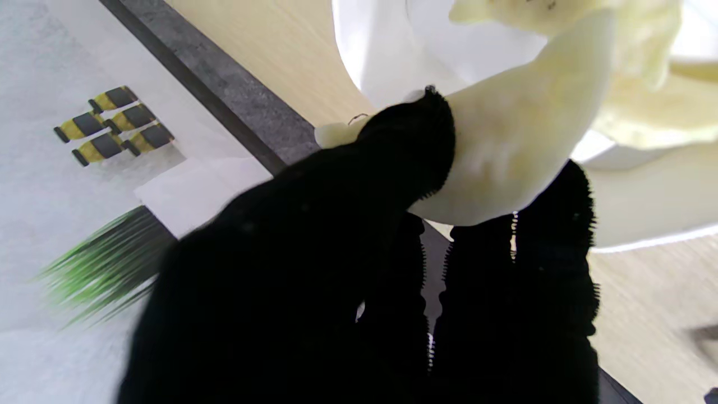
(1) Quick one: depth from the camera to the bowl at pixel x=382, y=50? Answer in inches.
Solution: 6.6in or so.
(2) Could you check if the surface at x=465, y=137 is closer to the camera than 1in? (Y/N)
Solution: N.
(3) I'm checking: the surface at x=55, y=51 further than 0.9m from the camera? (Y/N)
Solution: N.
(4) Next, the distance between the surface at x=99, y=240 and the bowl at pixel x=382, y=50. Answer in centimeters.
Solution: It comes to 39.2cm.
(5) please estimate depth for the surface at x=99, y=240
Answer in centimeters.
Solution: Estimated at 35.3cm.
